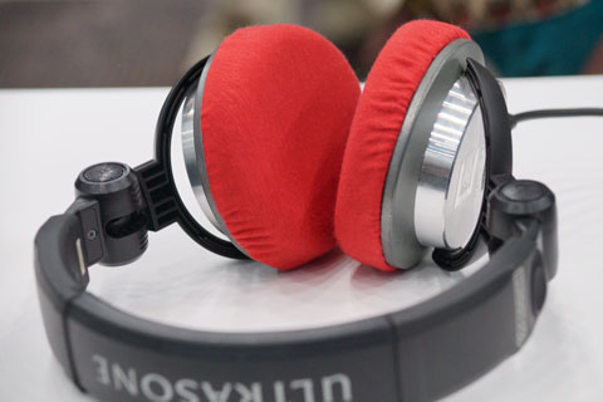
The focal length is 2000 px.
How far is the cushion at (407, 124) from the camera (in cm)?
77.4
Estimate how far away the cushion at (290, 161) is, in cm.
79.7
